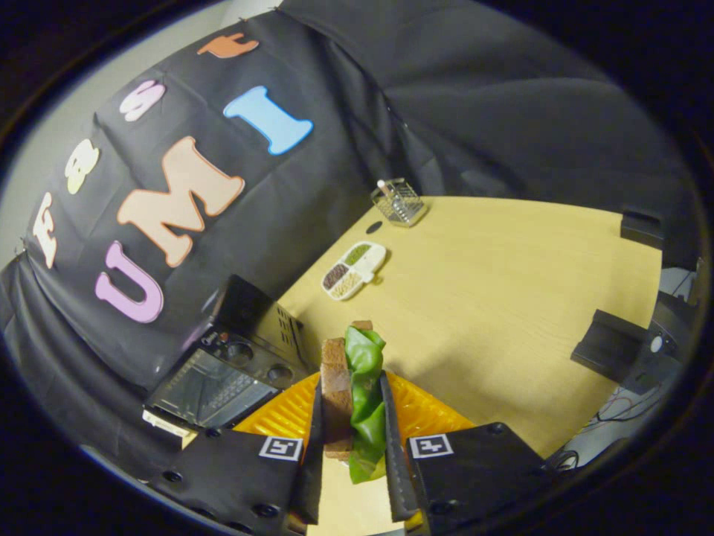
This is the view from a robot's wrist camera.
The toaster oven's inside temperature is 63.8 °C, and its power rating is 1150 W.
**Question:** Please identify which of the spot at pixel x=226, y=168 and the knob panel located at x=261, y=361 is nearest the camera.
**Answer:** the knob panel located at x=261, y=361

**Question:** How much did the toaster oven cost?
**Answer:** Can't tell from the photo.

**Question:** Is the distance from the camera to the spot at pixel x=242, y=177 smaller than the distance from the camera to the black toaster oven located at x=230, y=357? Return a boolean.
**Answer:** false

**Question:** How far off is the wooden table located at x=506, y=282 from whoever took this picture?
**Answer:** 10.0 inches

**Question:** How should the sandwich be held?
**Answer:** Gently, without squashing it.

**Question:** What distance separates the spot at pixel x=310, y=122 from the camera?
**Answer:** 24.2 inches

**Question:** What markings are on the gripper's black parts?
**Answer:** They have square black-and-white tags on them.

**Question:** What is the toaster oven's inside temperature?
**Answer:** The toaster oven's inside temperature is 63.8 °C.

